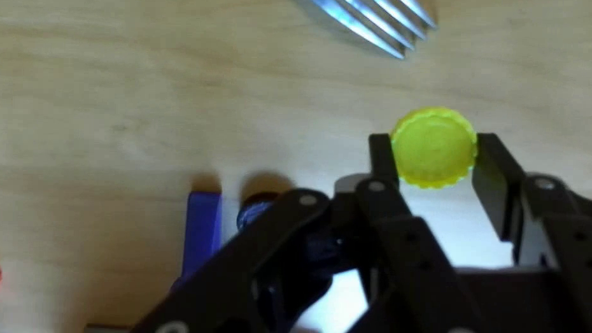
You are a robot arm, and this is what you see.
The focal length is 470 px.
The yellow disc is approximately 0.028 metres in width.
